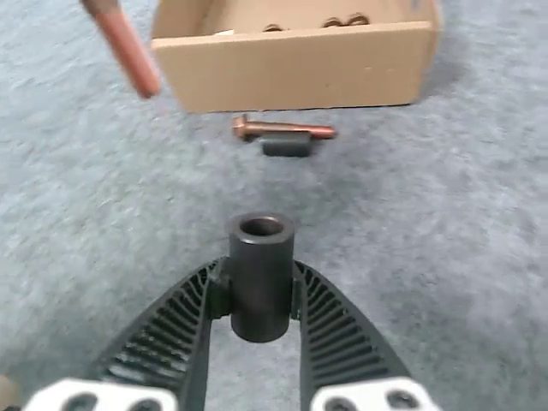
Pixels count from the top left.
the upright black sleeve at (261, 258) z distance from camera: 4.4in.
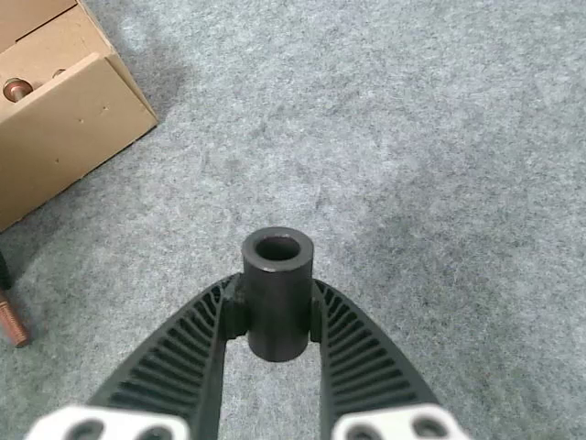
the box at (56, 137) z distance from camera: 10.2in.
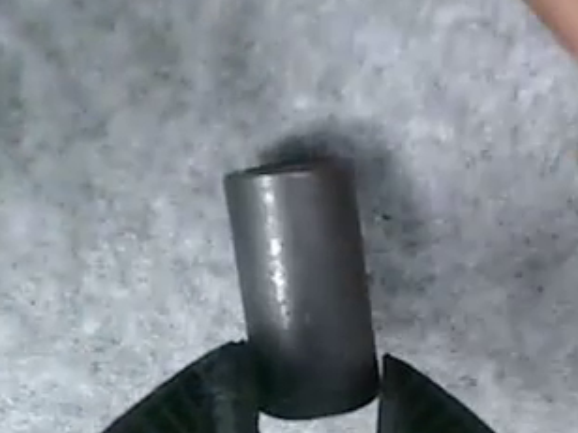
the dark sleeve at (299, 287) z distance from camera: 4.3in.
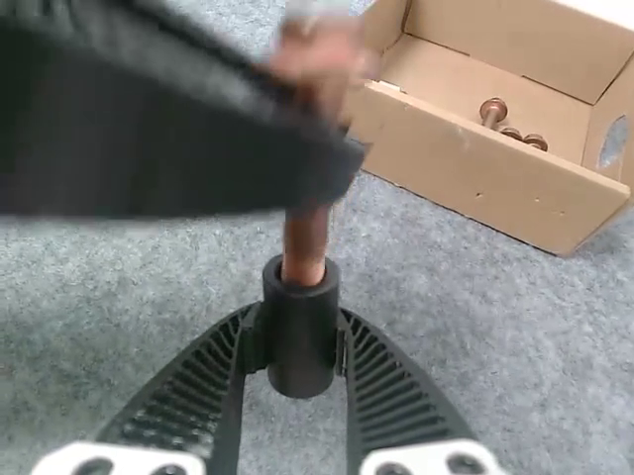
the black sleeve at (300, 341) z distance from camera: 4.6in.
